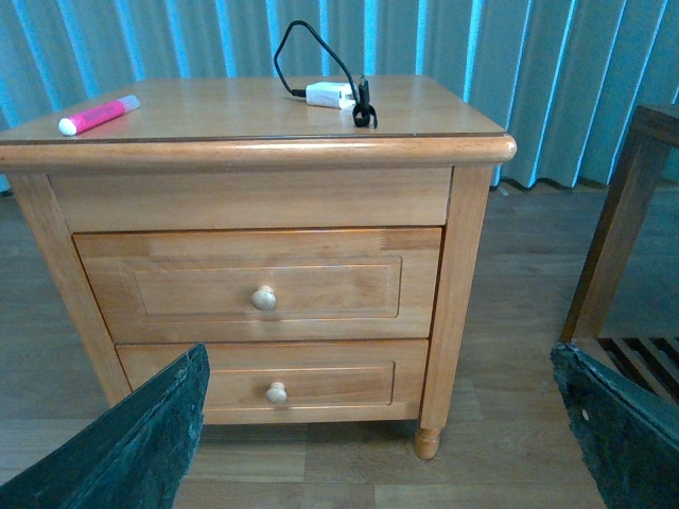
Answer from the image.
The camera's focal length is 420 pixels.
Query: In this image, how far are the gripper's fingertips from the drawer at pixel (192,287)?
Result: Approx. 38.7 centimetres.
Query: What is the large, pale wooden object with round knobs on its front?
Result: A nightstand with drawers
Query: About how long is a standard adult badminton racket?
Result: A standard badminton racket is about 67 centimetres long.
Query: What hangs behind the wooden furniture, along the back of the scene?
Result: A blue-green curtain
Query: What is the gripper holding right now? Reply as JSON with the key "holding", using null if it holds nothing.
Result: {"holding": null}
